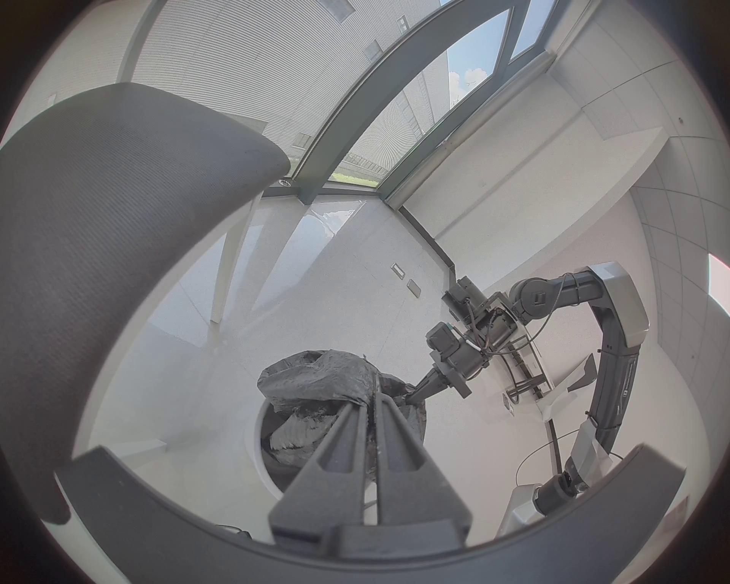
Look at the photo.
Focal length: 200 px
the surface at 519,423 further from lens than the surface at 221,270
Yep.
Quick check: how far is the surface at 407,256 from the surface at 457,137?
4.9 feet.
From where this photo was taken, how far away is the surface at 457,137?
5.4 feet.
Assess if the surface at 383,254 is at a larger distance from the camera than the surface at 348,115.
Yep.
